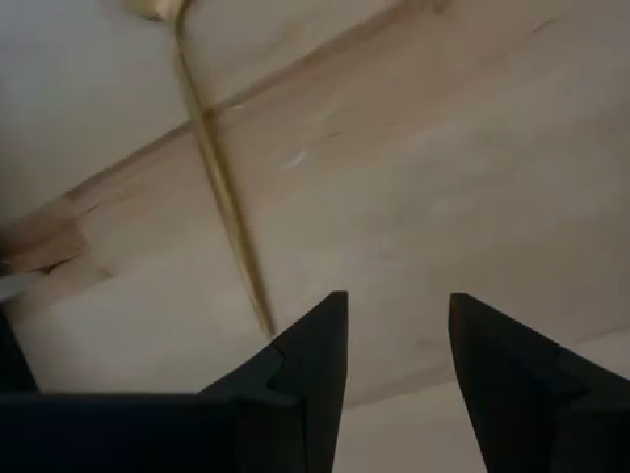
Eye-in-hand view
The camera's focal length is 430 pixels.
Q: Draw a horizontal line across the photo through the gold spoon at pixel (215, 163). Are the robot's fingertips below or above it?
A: below
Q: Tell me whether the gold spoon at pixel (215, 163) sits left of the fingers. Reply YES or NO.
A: YES
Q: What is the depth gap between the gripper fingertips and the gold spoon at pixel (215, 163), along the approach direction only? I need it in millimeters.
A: 80 millimeters
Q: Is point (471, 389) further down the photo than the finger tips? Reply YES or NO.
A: YES
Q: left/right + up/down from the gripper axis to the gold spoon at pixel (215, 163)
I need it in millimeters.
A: 72 millimeters to the left / 25 millimeters up
